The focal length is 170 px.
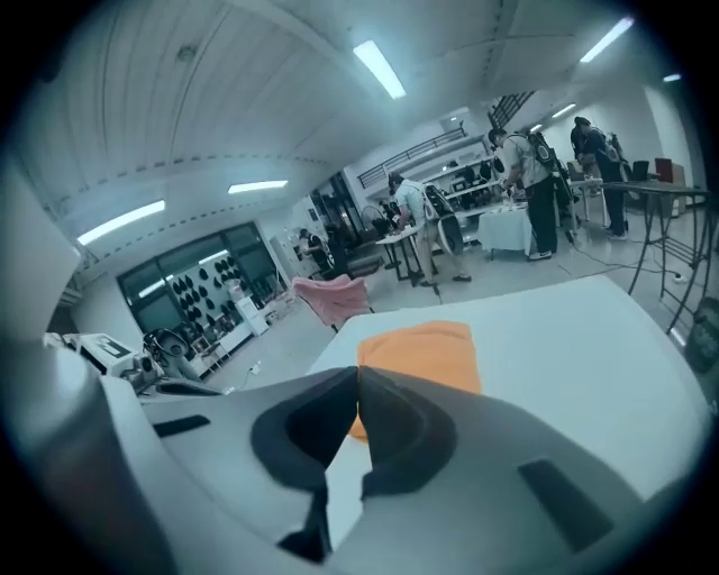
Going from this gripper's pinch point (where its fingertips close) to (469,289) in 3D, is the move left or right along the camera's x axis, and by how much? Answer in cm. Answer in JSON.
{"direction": "right", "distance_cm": 127.5}

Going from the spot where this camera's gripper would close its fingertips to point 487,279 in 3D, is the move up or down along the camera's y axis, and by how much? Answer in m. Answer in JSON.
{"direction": "up", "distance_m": 0.120}

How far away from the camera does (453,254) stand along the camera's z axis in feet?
5.760

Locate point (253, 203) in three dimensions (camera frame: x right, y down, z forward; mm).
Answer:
(-2646, -2059, 3664)

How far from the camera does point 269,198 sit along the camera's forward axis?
12.454 ft

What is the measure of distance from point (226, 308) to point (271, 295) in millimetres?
1168

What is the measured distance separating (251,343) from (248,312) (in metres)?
0.639

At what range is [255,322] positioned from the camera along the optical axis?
326.0 centimetres

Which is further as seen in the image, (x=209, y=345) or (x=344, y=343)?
(x=209, y=345)

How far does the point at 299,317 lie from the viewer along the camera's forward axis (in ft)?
10.706

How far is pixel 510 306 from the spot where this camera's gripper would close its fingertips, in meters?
0.421

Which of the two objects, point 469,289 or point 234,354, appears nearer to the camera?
point 469,289

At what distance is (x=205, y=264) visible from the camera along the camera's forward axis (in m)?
3.108

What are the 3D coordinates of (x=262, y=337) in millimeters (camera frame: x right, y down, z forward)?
(-1948, 1082, 3117)

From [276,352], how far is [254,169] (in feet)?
10.260

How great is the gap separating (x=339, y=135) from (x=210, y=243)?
3741 mm

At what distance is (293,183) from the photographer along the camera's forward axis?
142.52 inches

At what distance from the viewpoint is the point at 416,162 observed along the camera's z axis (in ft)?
8.578

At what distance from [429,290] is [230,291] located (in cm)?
375.7

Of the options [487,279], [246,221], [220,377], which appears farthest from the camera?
[246,221]

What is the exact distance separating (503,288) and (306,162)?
397.3 cm

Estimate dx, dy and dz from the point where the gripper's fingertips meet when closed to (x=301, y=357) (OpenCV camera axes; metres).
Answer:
(-0.693, 0.863, 1.861)

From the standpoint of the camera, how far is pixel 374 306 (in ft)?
7.794

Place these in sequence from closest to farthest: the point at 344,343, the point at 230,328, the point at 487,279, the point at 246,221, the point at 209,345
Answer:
1. the point at 344,343
2. the point at 487,279
3. the point at 209,345
4. the point at 230,328
5. the point at 246,221

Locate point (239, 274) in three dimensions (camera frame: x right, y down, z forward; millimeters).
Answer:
(-2911, -251, 3695)

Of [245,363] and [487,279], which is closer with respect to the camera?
[487,279]

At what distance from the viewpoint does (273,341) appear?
2712 mm
